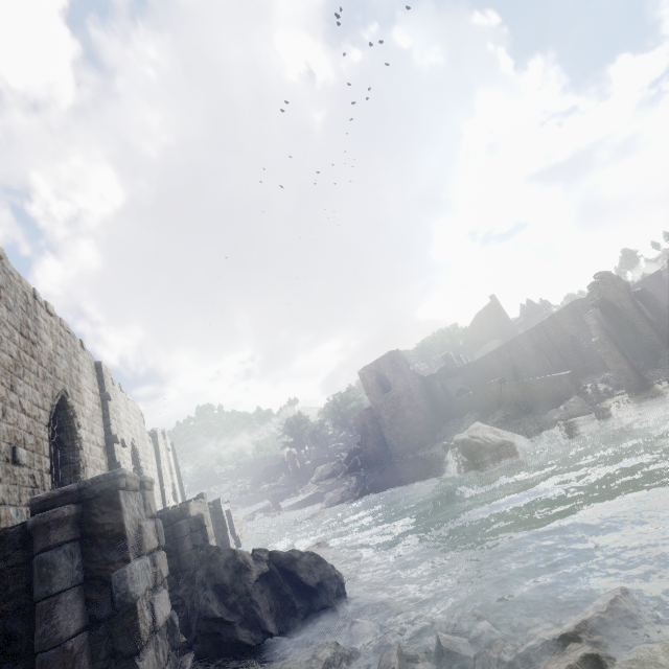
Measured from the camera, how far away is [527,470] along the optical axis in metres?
19.8

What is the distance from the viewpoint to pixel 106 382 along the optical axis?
46.3ft

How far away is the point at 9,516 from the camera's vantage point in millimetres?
6582

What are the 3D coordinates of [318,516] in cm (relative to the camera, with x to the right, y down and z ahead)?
(-149, 1674, 3070)

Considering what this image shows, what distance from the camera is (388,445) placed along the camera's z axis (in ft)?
133

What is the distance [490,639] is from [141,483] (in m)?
6.63

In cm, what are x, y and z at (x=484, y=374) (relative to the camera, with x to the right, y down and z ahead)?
(1954, 524, 4356)

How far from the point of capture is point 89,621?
4.17 meters

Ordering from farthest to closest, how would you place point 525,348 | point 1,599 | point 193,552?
point 525,348, point 193,552, point 1,599

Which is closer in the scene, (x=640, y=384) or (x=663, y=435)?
(x=663, y=435)

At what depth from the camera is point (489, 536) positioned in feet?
43.3

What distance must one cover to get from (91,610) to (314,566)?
5.67 metres

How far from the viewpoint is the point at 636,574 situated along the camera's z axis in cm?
761

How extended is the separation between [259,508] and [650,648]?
47403 millimetres

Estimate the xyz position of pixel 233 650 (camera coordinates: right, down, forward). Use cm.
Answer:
(-223, 699, 739)

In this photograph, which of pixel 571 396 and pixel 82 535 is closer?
pixel 82 535

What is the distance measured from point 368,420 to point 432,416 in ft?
28.9

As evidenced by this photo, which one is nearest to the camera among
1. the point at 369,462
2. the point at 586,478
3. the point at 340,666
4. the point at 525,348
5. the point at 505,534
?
the point at 340,666

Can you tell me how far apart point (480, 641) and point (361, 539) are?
13922 mm

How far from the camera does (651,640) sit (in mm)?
5020

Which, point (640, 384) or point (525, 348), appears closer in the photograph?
point (640, 384)

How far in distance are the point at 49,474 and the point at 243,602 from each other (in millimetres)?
5842

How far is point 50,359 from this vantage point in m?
10.0
